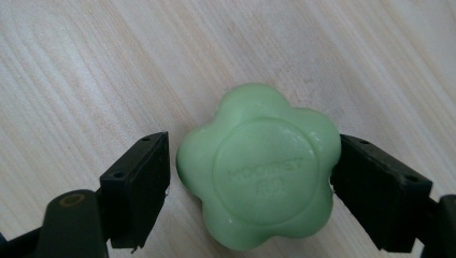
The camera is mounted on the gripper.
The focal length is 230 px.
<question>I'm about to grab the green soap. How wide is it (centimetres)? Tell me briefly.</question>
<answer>It measures about 5.8 centimetres.</answer>
